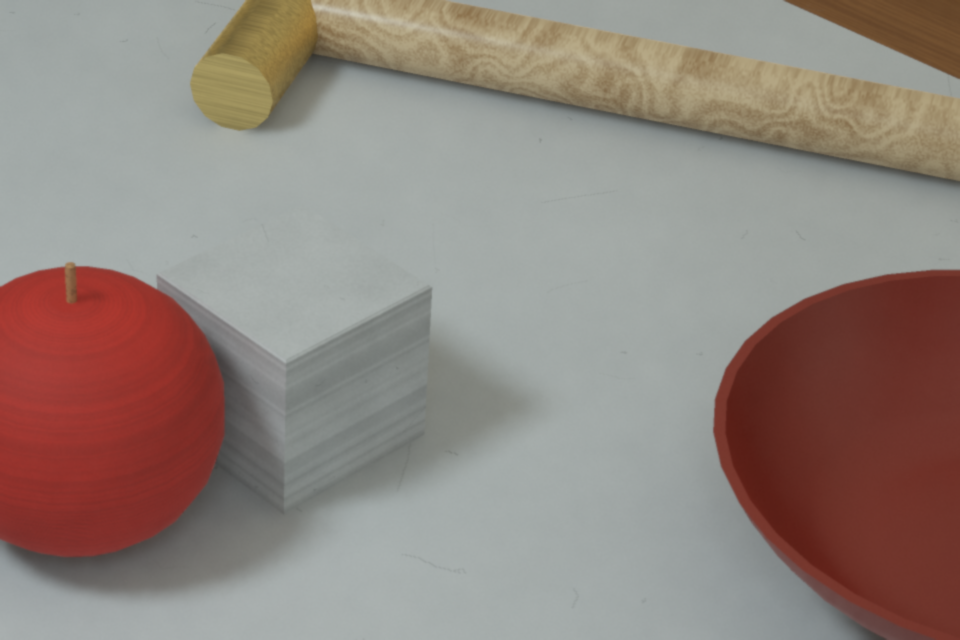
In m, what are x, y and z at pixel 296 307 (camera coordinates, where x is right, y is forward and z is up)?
(-0.045, 0.639, 0.003)

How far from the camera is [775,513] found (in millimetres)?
634

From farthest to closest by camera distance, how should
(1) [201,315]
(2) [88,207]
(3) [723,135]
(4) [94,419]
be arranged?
(3) [723,135] > (2) [88,207] > (1) [201,315] > (4) [94,419]

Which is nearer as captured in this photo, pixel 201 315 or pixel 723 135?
pixel 201 315

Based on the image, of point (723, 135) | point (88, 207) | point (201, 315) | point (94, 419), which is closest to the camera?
point (94, 419)

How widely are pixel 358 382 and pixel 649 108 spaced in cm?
19.3

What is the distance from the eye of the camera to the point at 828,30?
2.845 ft

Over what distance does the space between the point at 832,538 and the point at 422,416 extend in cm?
11.1

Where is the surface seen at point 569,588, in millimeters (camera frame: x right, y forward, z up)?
(22, 634, -66)

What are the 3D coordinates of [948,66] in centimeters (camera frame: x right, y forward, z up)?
(38.6, 212.6, 20.9)

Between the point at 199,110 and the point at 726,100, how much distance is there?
16.4 cm

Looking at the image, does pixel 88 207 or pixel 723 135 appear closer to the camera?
pixel 88 207

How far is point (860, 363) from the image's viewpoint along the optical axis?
0.68 meters

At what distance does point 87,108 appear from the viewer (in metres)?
0.80

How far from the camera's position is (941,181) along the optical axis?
79.5 centimetres

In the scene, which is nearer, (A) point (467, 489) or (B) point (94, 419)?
(B) point (94, 419)

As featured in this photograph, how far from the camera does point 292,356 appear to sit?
2.043 ft

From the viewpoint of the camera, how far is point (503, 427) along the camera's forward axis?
684mm

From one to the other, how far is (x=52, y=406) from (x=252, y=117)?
0.22 meters

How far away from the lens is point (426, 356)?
663 mm

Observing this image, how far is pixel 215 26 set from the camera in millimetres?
847

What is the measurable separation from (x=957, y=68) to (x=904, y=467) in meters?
1.50

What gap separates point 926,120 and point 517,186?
0.411ft
